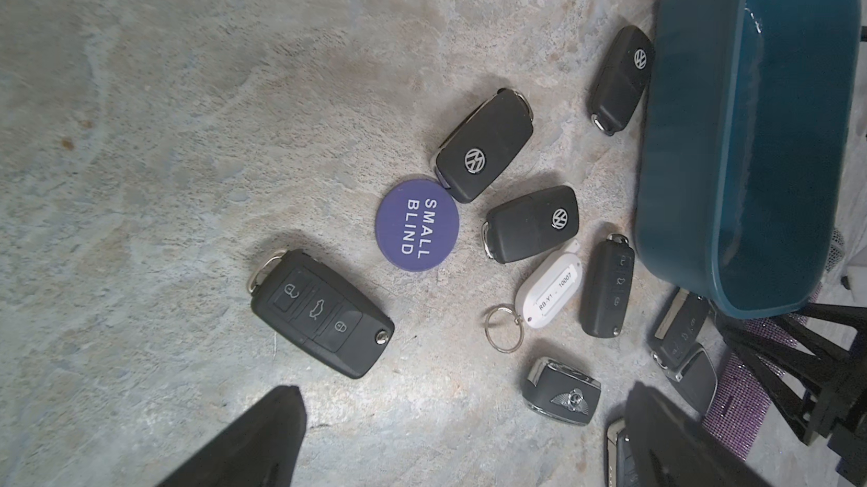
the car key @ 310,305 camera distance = 155mm
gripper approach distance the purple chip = 102mm
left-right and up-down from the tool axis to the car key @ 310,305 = 69mm to the left, then 21mm down
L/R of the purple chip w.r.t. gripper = left
